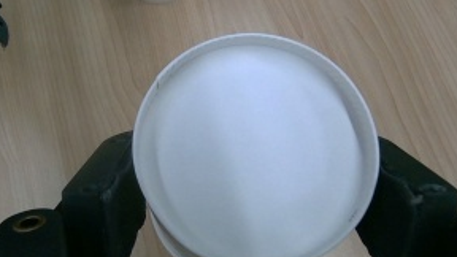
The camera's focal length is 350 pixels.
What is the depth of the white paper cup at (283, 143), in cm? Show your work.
Actual size ≈ 5.3 cm
Edges: (143, 190), (371, 114)
Apparent size = √((371 - 143)² + (190 - 114)²) = 240 px
Distance from the camera = focal length × actual size / apparent size = 350 × 5.3 / 240 = 7.7 cm
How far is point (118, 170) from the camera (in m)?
0.075
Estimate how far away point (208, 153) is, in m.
0.077
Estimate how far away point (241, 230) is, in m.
0.073
